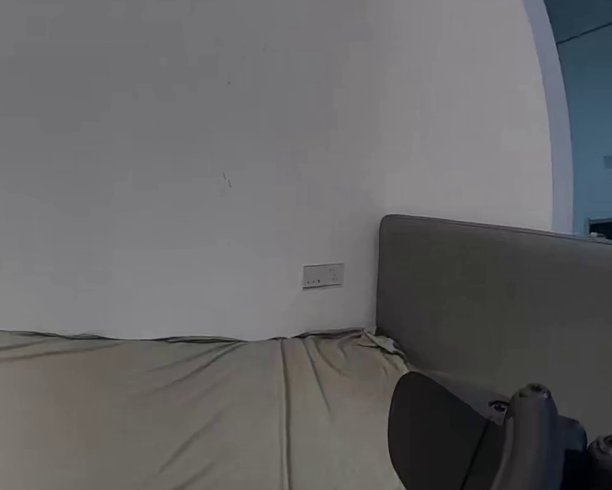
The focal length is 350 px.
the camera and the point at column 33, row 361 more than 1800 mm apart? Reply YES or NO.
NO
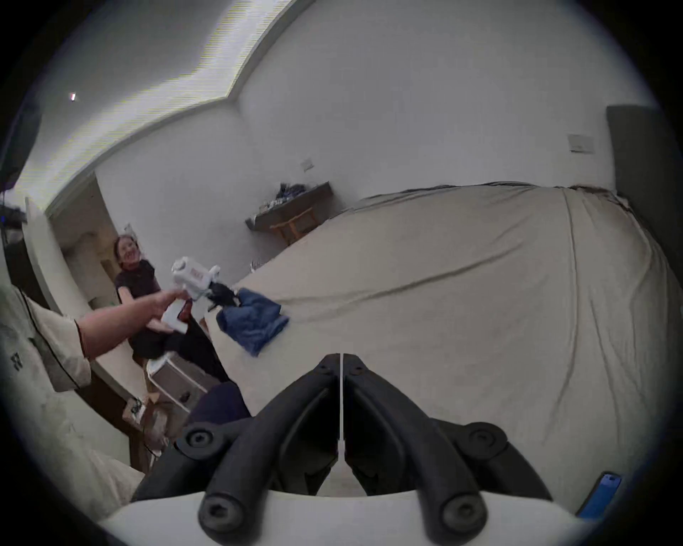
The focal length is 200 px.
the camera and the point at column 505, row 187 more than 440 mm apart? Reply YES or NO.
YES
